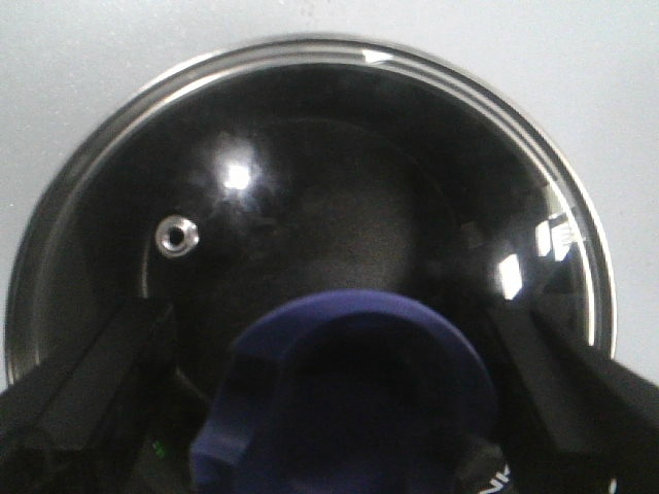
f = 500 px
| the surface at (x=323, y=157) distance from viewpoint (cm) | 21.8 |
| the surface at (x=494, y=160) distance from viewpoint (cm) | 16.4 |
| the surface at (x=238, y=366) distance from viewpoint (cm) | 9.4 |
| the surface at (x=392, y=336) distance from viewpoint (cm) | 9.5 |
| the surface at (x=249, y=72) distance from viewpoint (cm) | 13.4 |
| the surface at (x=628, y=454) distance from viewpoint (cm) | 7.0 |
